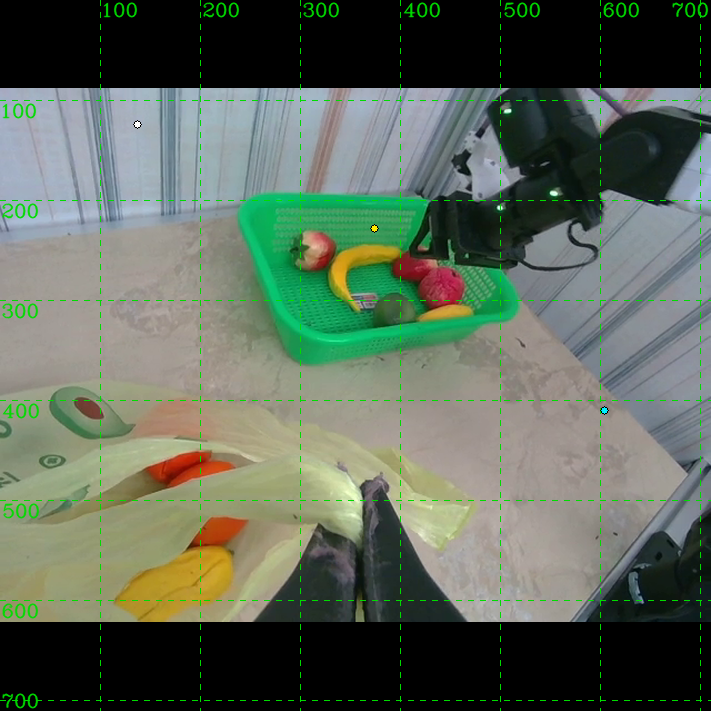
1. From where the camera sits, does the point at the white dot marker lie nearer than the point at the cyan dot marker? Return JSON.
{"estimate": true}
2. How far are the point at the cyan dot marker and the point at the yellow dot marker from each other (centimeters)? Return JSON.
{"estimate_cm": 47.5}
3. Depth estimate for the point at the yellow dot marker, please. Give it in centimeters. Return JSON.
{"estimate_cm": 70.2}
